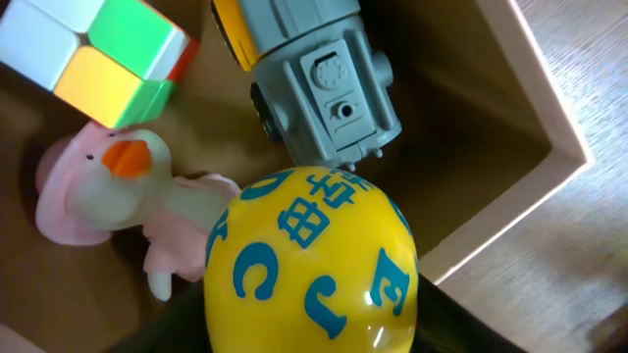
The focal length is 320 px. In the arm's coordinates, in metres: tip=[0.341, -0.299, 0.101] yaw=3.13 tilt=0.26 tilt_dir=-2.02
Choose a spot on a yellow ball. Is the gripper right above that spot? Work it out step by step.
Yellow ball: pixel (309, 260)
Spot straight below the gripper: (294, 193)
Gap right in the image: about -0.003 m
Gap up in the image: about 0.022 m (as if seen from straight overhead; perspective puts the point's pixel below the landing spot)
Image right, in the arm's axes = (cos(yaw), sin(yaw)) = (cos(3.13), sin(3.13)) = (-1.000, 0.012)
Image up, in the arm's axes = (-sin(yaw), cos(yaw)) = (-0.012, -1.000)
Move = gap right * image right + gap up * image up = -0.003 * (-1.000, 0.012) + 0.022 * (-0.012, -1.000) = (0.003, -0.022) m
New position = tip + move = (0.341, -0.299) + (0.003, -0.022) = (0.344, -0.321) m
Distance to move = sqrt(0.003^2 + (-0.022)^2) = 0.022 m
Lined up (within 0.02 m)? 0.022 >= 0.02, so no
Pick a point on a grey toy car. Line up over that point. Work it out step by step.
Grey toy car: pixel (319, 83)
Spot straight below the gripper: (294, 193)
Gap right in the image: about 0.005 m
Gap up in the image: about 0.061 m
Image right, in the arm's axes = (cos(yaw), sin(yaw)) = (cos(3.13), sin(3.13)) = (-1.000, 0.012)
Image up, in the arm's axes = (-sin(yaw), cos(yaw)) = (-0.012, -1.000)
Move = gap right * image right + gap up * image up = 0.005 * (-1.000, 0.012) + 0.061 * (-0.012, -1.000) = (-0.006, -0.061) m
New position = tip + move = (0.341, -0.299) + (-0.006, -0.061) = (0.335, -0.360) m
Distance to move = sqrt((-0.006)^2 + (-0.061)^2) = 0.061 m
Lined up already (within 0.02 m)? 0.061 >= 0.02, so no
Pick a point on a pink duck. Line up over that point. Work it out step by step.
Pink duck: pixel (108, 186)
Spot straight below the gripper: (294, 193)
Gap right in the image: about -0.083 m
Gap up in the image: about 0.018 m
Image right, in the arm's axes = (cos(yaw), sin(yaw)) = (cos(3.13), sin(3.13)) = (-1.000, 0.012)
Image up, in the arm's axes = (-sin(yaw), cos(yaw)) = (-0.012, -1.000)
Move = gap right * image right + gap up * image up = -0.083 * (-1.000, 0.012) + 0.018 * (-0.012, -1.000) = (0.083, -0.019) m
New position = tip + move = (0.341, -0.299) + (0.083, -0.019) = (0.424, -0.318) m
Distance to move = sqrt(0.083^2 + (-0.019)^2) = 0.085 m
Lined up already (within 0.02 m)? 0.085 >= 0.02, so no
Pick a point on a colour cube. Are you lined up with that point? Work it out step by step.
Colour cube: pixel (93, 49)
Spot straight below the gripper: (294, 193)
Gap right in the image: about -0.079 m
Gap up in the image: about 0.073 m
Image right, in the arm's axes = (cos(yaw), sin(yaw)) = (cos(3.13), sin(3.13)) = (-1.000, 0.012)
Image up, in the arm's axes = (-sin(yaw), cos(yaw)) = (-0.012, -1.000)
Move = gap right * image right + gap up * image up = -0.079 * (-1.000, 0.012) + 0.073 * (-0.012, -1.000) = (0.078, -0.074) m
New position = tip + move = (0.341, -0.299) + (0.078, -0.074) = (0.419, -0.373) m
Distance to move = sqrt(0.078^2 + (-0.074)^2) = 0.108 m
Lined up (within 0.02 m)? 0.108 >= 0.02, so no
